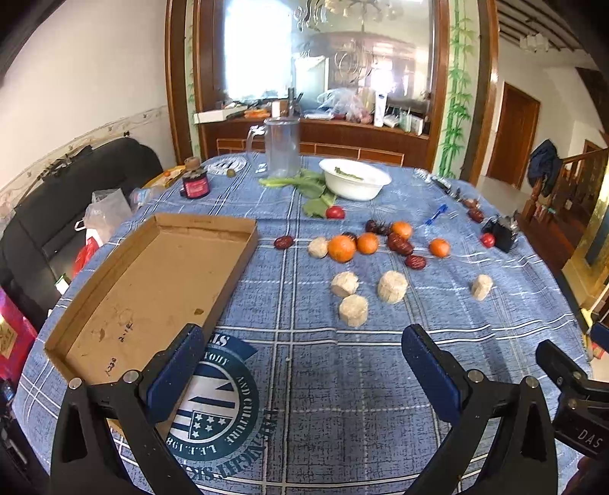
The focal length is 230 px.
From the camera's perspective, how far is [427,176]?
60.5 centimetres

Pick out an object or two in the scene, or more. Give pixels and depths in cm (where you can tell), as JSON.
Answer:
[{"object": "clear pitcher", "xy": [282, 147]}, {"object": "dark jar", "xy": [195, 185], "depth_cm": 45.1}, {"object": "black sofa", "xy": [57, 213]}, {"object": "empty shallow cardboard tray", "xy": [152, 289], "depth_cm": 26.3}, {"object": "white bowl", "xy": [355, 179]}]

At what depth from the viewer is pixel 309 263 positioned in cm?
31.6

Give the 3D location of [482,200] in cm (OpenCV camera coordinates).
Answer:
(51.4, -16.1, 51.4)

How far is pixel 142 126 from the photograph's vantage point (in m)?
1.111

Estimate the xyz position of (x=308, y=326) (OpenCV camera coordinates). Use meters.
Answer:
(0.006, 0.074, 0.239)

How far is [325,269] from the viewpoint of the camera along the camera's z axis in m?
0.307

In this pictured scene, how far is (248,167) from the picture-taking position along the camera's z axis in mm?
601

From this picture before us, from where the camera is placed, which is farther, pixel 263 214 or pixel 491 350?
pixel 263 214

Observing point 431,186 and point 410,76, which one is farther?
point 410,76

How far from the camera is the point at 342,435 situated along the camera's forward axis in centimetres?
15.1

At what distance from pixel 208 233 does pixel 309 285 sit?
0.610 ft

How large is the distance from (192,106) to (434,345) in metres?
1.674

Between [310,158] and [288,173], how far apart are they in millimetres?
194

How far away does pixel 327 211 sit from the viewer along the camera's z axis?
0.386 meters

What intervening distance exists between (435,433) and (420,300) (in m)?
0.166

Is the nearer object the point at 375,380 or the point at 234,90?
the point at 375,380

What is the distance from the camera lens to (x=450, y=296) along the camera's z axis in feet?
0.885
